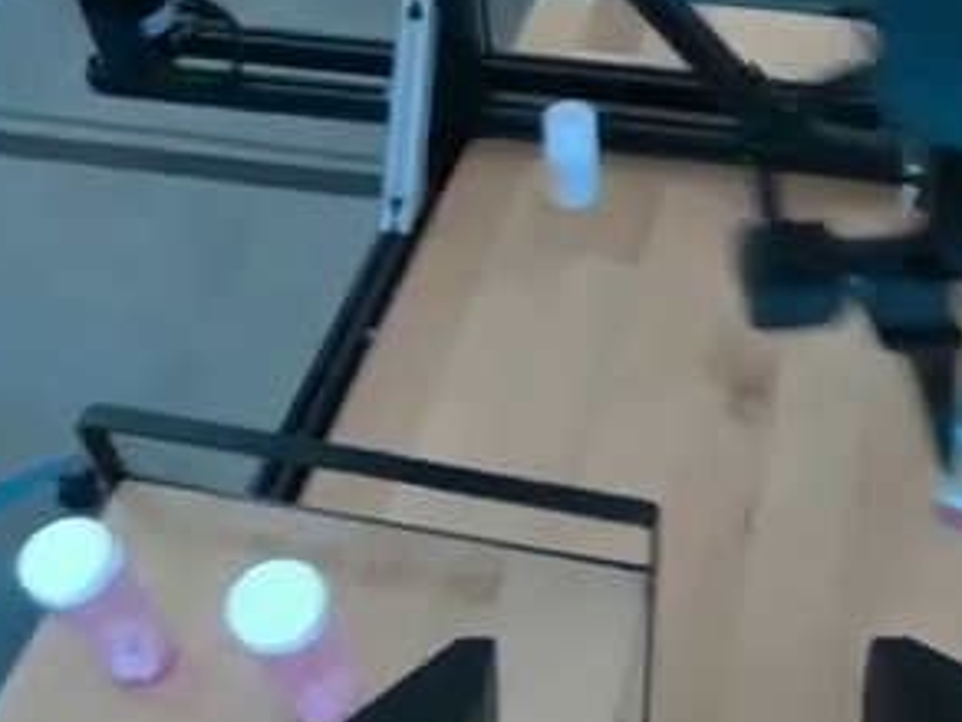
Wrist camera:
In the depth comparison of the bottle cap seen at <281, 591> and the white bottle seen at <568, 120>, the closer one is the bottle cap.
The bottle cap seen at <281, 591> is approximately 28 millimeters in width.
